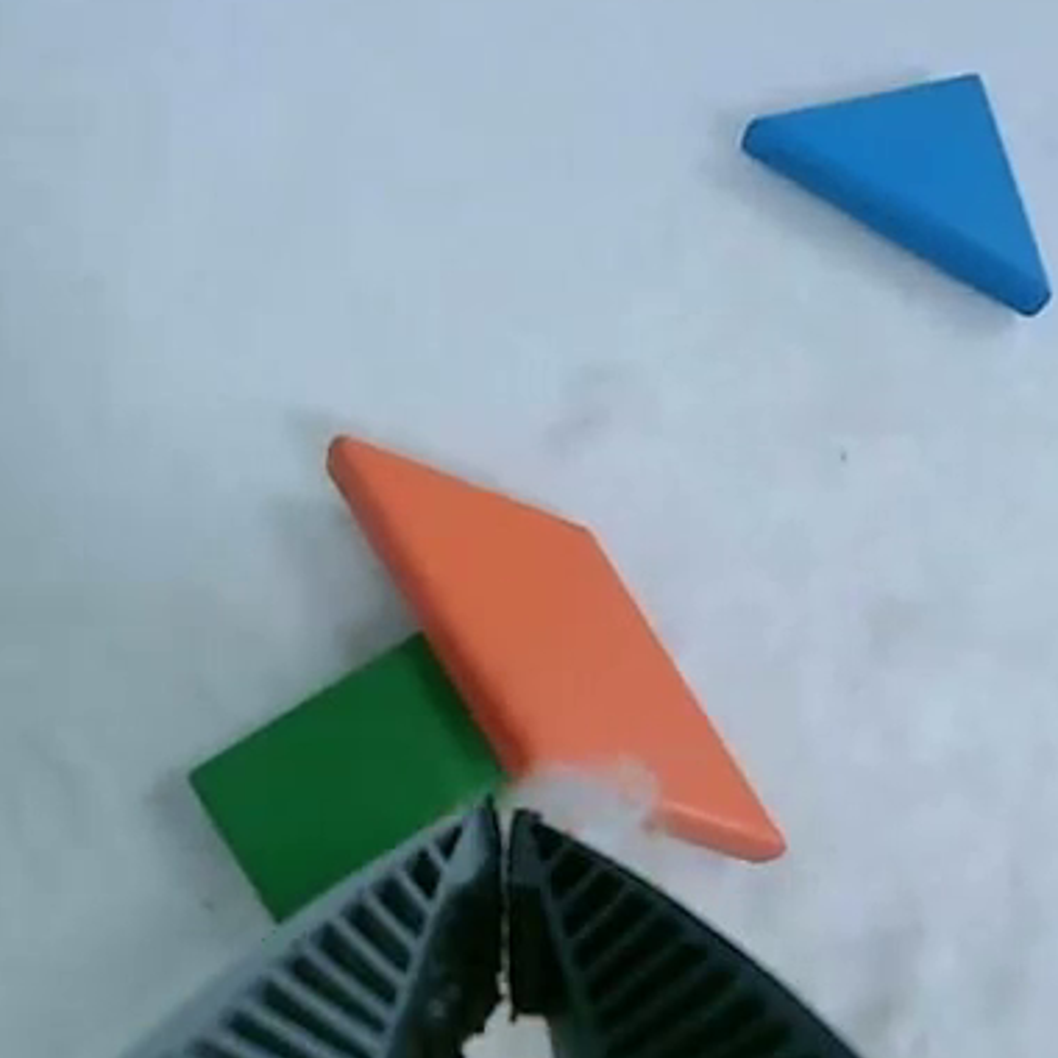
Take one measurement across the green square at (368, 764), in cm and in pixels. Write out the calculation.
True size: about 3.2 cm
Edges: (230, 848), (463, 707)
Apparent size = sqrt((463 - 230)^2 + (848 - 707)^2) = 272 px
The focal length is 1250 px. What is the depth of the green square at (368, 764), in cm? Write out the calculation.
Distance = focal length * true size / apparent size = 1250 * 3.2 / 272 = 14.7 cm
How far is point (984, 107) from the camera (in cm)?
16.9
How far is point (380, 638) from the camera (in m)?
0.161
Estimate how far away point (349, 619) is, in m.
0.161
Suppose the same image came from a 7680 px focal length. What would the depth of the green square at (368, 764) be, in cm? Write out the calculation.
Distance = focal length * true size / apparent size = 7680 * 3.2 / 272 = 90.4 cm
